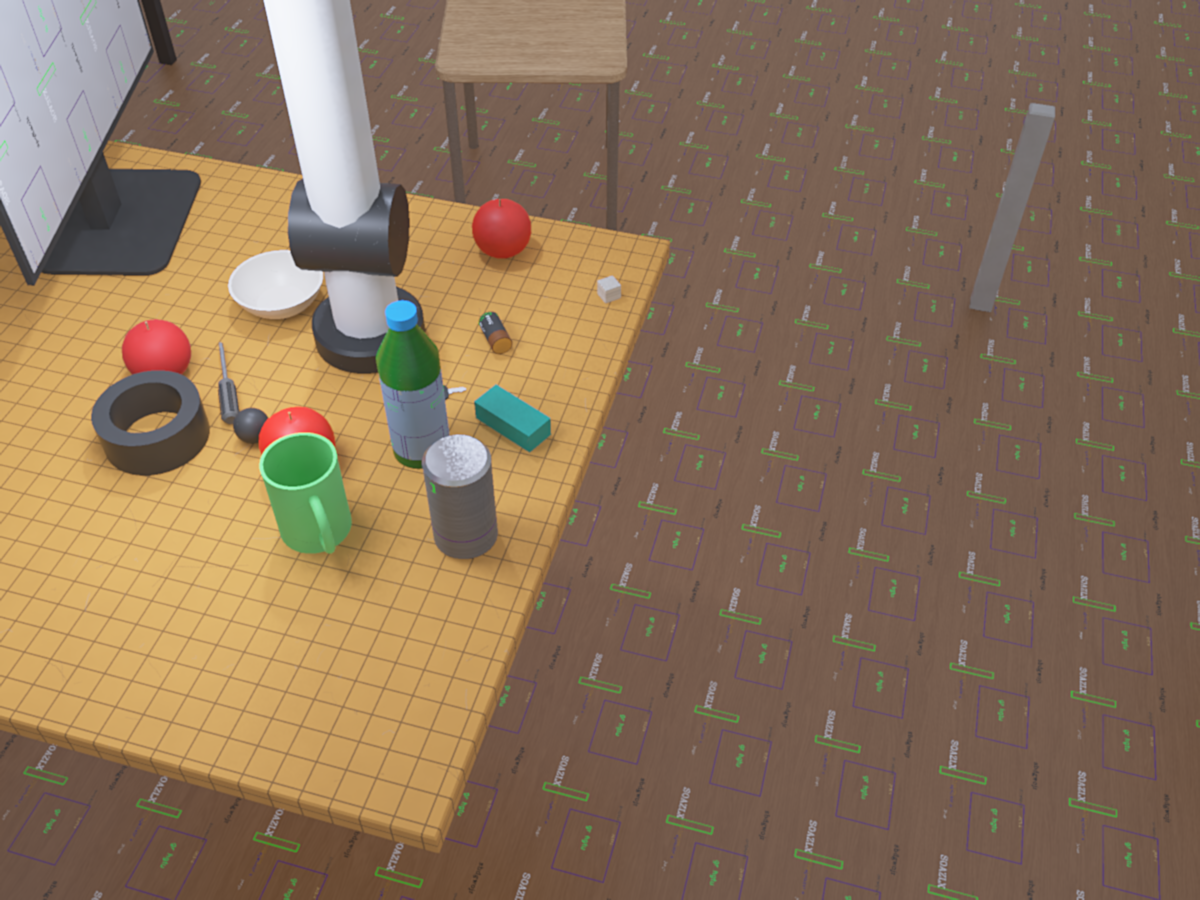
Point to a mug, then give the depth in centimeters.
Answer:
[309, 504], 116.2 centimeters

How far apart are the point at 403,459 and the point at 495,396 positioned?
126 millimetres

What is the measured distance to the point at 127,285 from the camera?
4.910 feet

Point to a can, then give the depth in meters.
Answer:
(461, 496), 1.135 meters

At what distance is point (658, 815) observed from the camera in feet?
6.58

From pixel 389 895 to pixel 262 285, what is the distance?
1014mm

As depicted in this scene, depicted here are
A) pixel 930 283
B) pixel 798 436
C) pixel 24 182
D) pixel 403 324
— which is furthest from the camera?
pixel 930 283

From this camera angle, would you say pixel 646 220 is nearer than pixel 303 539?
No

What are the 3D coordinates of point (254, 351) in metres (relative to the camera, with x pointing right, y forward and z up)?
(-0.409, 1.417, 0.117)

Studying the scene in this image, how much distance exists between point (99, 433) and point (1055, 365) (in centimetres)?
216.7

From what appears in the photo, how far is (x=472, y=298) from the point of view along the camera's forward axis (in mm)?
1484

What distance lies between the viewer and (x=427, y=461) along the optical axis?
113.9 cm

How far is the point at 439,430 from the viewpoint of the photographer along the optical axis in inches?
49.90

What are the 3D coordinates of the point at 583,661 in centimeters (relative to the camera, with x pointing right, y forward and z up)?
(-3.0, 220.6, -39.0)

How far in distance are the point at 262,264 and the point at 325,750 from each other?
0.67m

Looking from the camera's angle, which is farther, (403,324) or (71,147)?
(71,147)

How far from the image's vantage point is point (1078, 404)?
2.66 m

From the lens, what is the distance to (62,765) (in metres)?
2.06

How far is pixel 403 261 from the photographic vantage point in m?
1.34
